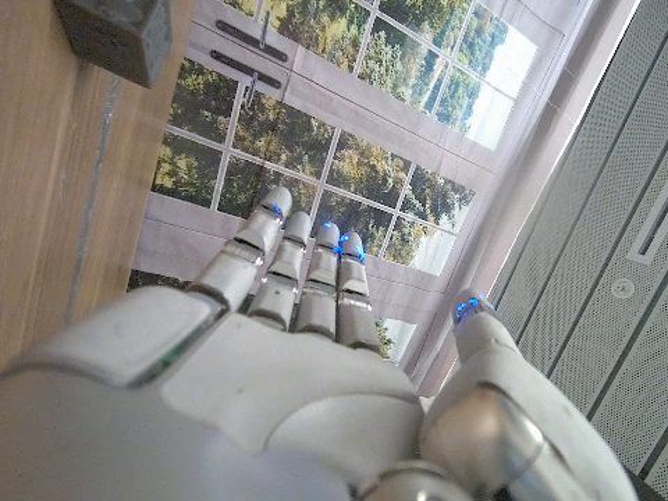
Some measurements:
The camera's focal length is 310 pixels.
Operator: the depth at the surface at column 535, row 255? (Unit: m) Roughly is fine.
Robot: 1.45
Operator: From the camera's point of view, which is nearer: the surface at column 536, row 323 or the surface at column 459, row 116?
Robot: surface at column 459, row 116
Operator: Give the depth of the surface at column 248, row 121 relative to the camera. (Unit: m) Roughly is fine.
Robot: 0.63
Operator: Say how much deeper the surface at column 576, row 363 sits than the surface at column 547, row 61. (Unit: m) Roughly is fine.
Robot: 0.45
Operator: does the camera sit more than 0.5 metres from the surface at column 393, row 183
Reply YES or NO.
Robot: YES
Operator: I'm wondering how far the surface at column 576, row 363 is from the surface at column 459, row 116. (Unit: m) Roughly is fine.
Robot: 1.10
